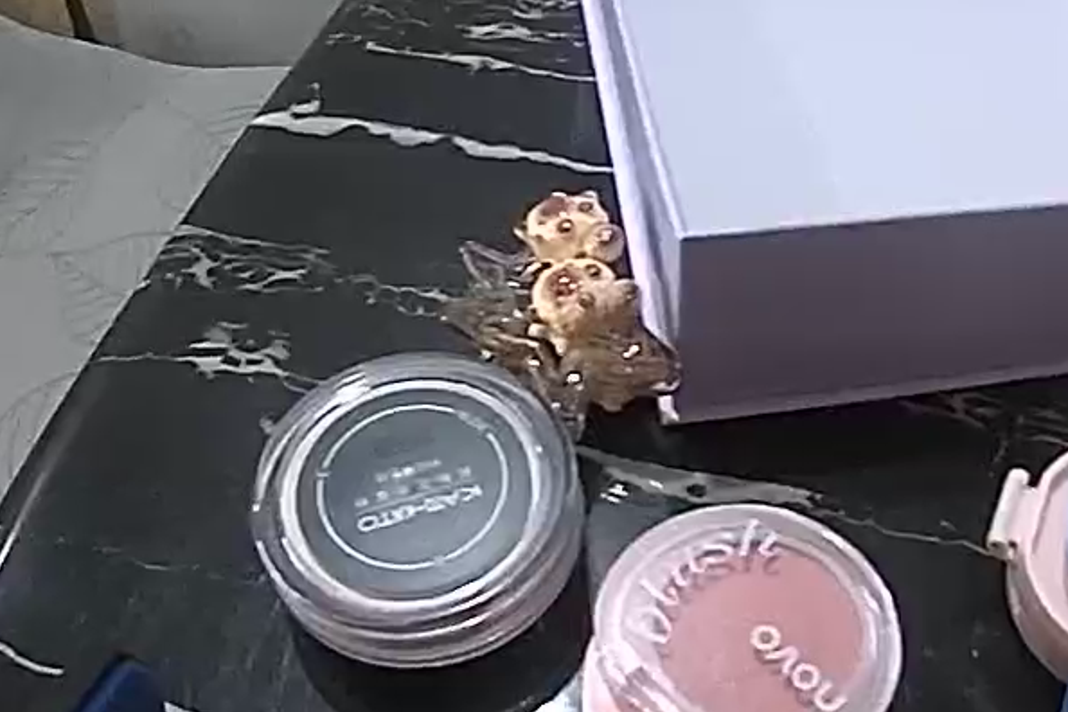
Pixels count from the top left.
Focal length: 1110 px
For the white box at (968, 89) to come early in a sideways sweep across the picture, which side should the sweep start on, left or right?
Answer:
right
In a vertically flipped version of this photo, is the white box at (968, 89) on the right or left?
Answer:
right
